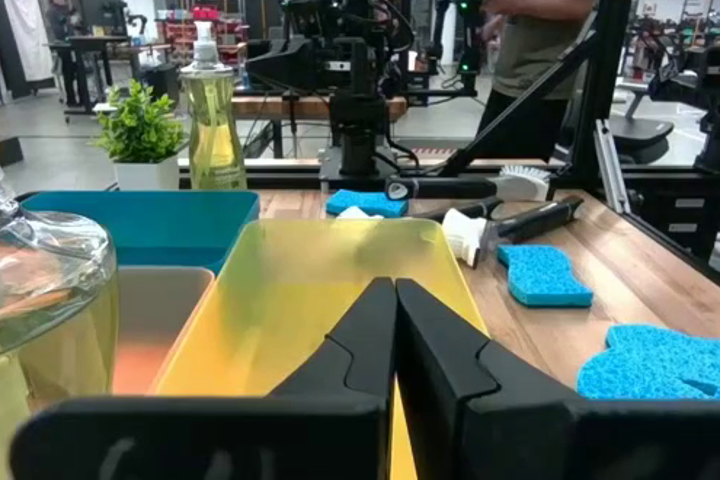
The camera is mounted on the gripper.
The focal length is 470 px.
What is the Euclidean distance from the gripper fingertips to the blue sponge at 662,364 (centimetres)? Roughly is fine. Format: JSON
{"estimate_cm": 34}

